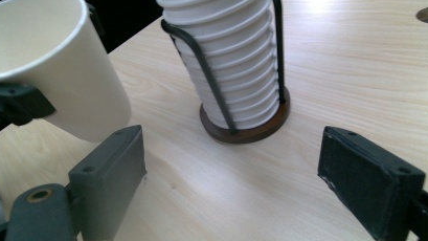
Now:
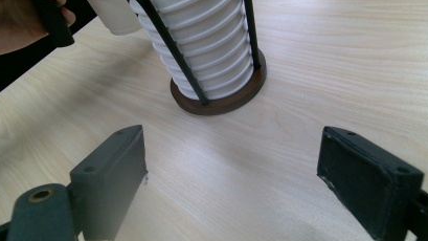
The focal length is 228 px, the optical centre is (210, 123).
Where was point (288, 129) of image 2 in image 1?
[312, 162]
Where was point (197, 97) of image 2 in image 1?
[227, 127]
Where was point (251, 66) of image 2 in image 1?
[277, 101]
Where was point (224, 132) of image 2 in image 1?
[251, 160]
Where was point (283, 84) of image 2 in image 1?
[306, 118]
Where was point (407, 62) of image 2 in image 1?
[425, 106]
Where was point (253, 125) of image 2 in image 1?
[279, 155]
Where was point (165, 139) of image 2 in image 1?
[194, 163]
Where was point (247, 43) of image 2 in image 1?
[276, 80]
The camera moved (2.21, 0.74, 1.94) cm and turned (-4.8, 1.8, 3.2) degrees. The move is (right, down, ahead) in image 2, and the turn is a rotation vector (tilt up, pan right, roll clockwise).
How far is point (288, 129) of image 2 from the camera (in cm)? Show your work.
Match in image 1: (312, 162)
Lens distortion: small
Corrected for the turn = (312, 162) rotated by (4.8, -1.8, -3.2) degrees = (304, 137)
Shift in x = 304 − 288 = 16 px
Pixels from centre = 304 − 210 = 94 px
Depth = (focal length × move right − pixels from centre × move ahead) ÷ shift = (228 × 2.21 − 94 × 1.94) ÷ 16 = (503.88 − 182.36) ÷ 16 = 321.52 ÷ 16 = 20.1 cm
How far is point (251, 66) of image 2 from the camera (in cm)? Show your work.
Match in image 1: (277, 101)
Lens distortion: small
Corrected for the turn = (277, 101) rotated by (4.8, -1.8, -3.2) degrees = (268, 78)
Shift in x = 268 − 251 = 17 px
Pixels from centre = 268 − 210 = 58 px
Depth = (focal length × move right − pixels from centre × move ahead) ÷ shift = (228 × 2.21 − 58 × 1.94) ÷ 17 = (503.88 − 112.52) ÷ 17 = 391.36 ÷ 17 = 23.0 cm
